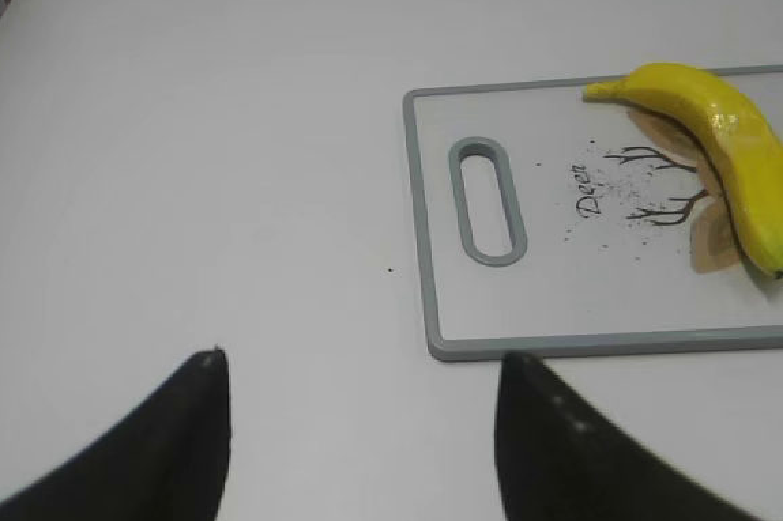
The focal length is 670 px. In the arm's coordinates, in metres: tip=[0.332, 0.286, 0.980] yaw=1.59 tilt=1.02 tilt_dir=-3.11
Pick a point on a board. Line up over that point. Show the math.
Board: pixel (567, 314)
Spot straight below the gripper: below the picture
Gap right in the picture ≈ 0.118 m
Gap up in the picture ≈ 0.148 m
Picture right, in the arm's axes = (cos(yaw), sin(yaw)) = (cos(1.59), sin(1.59)) = (-0.019, 1.000)
Picture up, in the arm's axes = (-sin(yaw), cos(yaw)) = (-1.000, -0.019)
Move = gap right × picture right + gap up × picture up = 0.118 × (-0.019, 1.000) + 0.148 × (-1.000, -0.019) = (-0.150, 0.115) m
Goal = tip + move = (0.332, 0.286) + (-0.150, 0.115) = (0.182, 0.401) m
Distance to move = √((-0.150)² + 0.115²) = 0.189 m
Already lined up (within 0.02 m)? 0.189 ≥ 0.02, so no
